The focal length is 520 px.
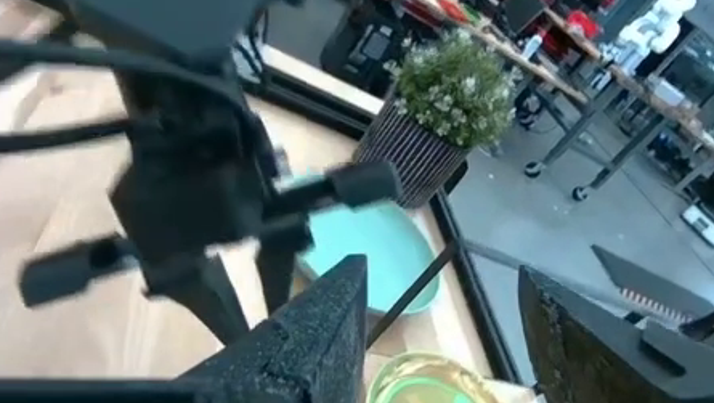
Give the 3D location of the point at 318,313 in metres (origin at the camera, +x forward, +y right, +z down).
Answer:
(0.078, -0.006, 0.017)

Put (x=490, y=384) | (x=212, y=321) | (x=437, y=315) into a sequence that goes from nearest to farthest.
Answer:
(x=212, y=321)
(x=490, y=384)
(x=437, y=315)

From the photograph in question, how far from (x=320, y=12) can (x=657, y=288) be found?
3.149 meters

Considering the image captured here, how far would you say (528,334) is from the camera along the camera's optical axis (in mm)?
96

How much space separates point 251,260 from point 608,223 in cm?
414.8

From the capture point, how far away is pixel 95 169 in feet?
1.543

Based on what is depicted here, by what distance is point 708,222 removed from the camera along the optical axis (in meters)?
5.046

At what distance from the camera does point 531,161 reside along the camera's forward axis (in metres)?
4.061

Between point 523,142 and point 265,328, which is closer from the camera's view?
point 265,328

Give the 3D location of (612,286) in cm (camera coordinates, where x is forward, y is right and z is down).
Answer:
(320.2, 161.2, 53.7)

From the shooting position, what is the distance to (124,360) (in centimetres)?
36.1

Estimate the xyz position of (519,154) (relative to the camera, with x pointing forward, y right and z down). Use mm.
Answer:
(4051, 1288, -370)

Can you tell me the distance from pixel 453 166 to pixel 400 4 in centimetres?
245.4

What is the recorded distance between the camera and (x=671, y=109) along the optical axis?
3800mm

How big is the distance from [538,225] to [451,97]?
9.485 feet

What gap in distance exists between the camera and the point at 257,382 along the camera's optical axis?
2.28 inches

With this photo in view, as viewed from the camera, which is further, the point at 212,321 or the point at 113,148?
the point at 113,148

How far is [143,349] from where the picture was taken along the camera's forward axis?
1.225 feet

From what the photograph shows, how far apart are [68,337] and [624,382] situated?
370mm

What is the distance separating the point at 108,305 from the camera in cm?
38.2

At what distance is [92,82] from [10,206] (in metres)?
0.202

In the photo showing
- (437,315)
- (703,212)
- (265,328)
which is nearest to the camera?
(265,328)
